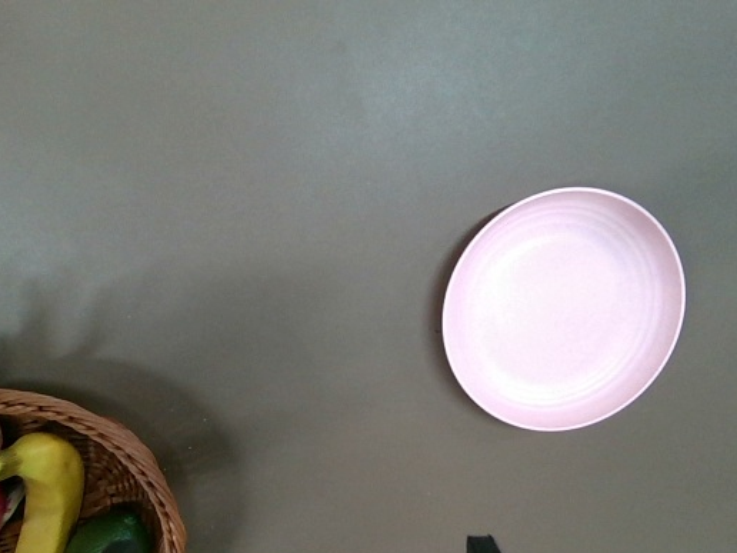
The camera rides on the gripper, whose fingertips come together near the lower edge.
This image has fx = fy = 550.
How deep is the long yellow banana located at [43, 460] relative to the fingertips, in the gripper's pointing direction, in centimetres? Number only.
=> 22.0
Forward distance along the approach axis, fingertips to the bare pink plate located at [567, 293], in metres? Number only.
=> 0.295
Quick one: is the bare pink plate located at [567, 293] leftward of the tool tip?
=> No
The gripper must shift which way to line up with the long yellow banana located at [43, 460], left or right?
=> left
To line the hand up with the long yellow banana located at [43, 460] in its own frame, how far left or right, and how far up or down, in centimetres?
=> 19.6 to the left, 4.7 down
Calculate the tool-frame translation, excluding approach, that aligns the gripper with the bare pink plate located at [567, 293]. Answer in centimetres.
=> 19.9 to the right, 6.8 up
